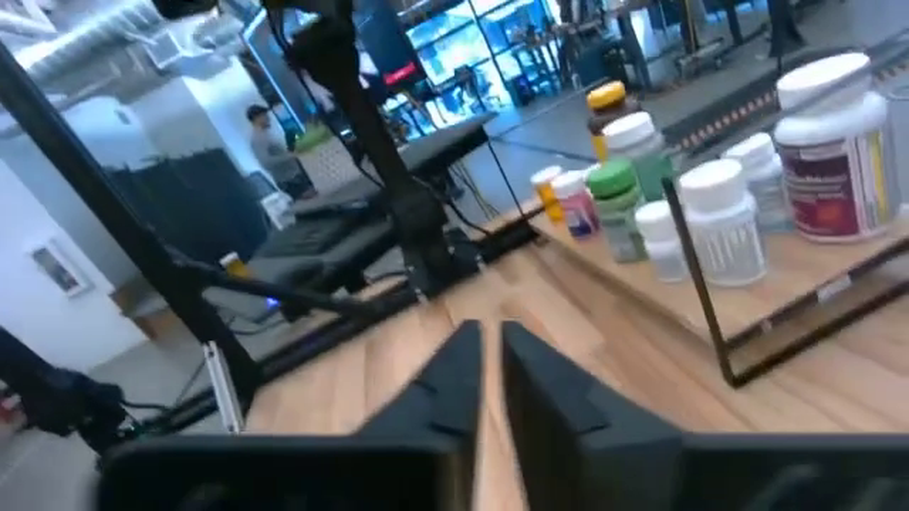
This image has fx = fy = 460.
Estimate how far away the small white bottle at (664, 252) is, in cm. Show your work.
True size: about 7.4 cm
Edge pixels: (648, 203), (674, 281)
Apparent size = sqrt((674 - 648)^2 + (281 - 203)^2) = 82 px
Depth = focal length * true size / apparent size = 460 * 7.4 / 82 = 41.5 cm
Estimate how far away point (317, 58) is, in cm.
56.2
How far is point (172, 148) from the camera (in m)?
4.494
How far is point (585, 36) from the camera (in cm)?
455.3
